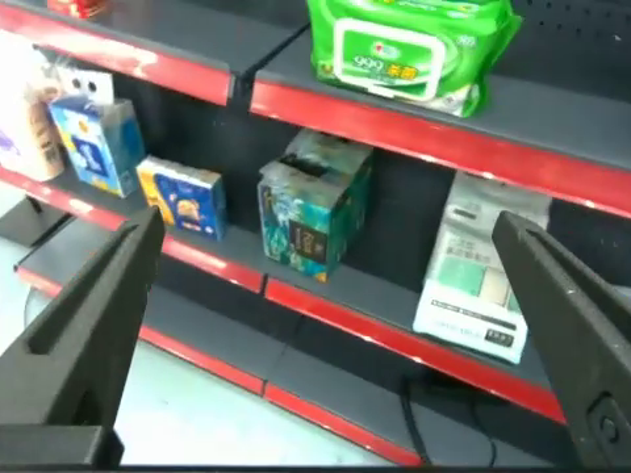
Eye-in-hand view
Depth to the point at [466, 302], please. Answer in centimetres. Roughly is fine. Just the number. 71
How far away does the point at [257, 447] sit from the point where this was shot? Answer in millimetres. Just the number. 1029
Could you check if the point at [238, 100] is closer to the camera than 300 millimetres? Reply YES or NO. NO
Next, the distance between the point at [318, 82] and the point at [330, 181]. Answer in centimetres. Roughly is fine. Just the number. 20
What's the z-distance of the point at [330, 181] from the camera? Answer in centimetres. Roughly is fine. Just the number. 68
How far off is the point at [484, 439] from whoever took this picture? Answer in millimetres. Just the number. 966
